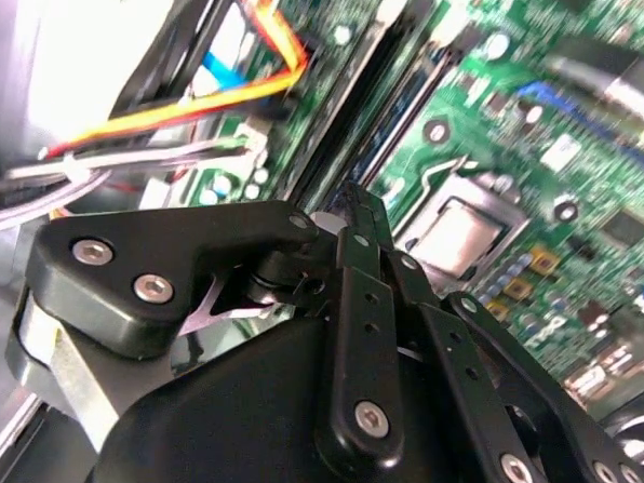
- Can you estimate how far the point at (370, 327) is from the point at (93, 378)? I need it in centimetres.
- 5.0 cm
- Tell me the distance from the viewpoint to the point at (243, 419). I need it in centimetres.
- 6.4 cm
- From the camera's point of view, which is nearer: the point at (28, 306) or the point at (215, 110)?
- the point at (28, 306)
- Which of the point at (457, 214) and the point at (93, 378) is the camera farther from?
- the point at (457, 214)
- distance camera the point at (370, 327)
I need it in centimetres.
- 8.7 cm
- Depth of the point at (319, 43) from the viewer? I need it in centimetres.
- 14.4 cm
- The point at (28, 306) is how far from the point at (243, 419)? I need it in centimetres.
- 4.5 cm
